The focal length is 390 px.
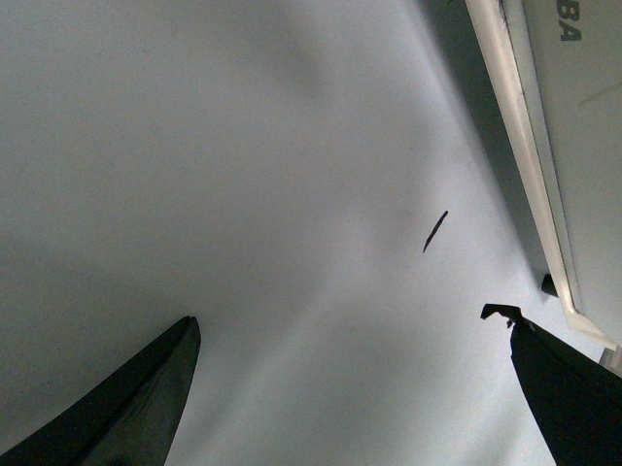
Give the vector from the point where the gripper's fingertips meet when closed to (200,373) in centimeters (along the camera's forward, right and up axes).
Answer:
(0.4, -3.9, -1.5)

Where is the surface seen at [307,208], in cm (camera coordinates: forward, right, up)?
(11.6, -0.1, 0.9)

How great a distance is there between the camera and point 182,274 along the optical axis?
0.095 meters

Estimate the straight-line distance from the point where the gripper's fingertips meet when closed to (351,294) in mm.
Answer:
41

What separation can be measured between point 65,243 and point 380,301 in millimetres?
114

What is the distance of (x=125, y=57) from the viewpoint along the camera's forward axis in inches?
2.93

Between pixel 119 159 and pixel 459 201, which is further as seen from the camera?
pixel 459 201

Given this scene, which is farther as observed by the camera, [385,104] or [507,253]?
[507,253]

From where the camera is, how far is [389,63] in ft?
0.399

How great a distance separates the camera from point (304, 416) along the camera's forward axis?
143mm

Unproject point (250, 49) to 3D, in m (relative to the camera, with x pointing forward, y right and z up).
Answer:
(0.090, -0.014, 0.044)

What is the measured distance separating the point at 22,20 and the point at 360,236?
4.07 inches

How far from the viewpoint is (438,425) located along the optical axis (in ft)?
0.785

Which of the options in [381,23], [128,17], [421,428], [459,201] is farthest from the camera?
[421,428]

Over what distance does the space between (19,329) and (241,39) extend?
3.03 inches

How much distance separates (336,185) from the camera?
122 millimetres

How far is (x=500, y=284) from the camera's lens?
0.244 meters

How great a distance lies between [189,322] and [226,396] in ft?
0.116

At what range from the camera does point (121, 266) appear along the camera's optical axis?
8.5 centimetres

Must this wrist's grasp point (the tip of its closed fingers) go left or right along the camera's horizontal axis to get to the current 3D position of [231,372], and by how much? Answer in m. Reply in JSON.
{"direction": "left", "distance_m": 0.032}

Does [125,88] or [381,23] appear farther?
[381,23]

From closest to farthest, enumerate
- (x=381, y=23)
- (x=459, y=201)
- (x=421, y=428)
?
(x=381, y=23), (x=459, y=201), (x=421, y=428)

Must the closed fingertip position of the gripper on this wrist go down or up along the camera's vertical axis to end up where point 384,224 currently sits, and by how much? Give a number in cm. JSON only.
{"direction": "up", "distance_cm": 2.6}

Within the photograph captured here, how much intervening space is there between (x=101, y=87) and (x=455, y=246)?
16.2 cm

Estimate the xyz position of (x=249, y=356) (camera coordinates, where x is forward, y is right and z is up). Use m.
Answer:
(0.116, -0.018, -0.035)

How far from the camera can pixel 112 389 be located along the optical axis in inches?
2.79

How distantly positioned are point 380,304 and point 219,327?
7.5 centimetres
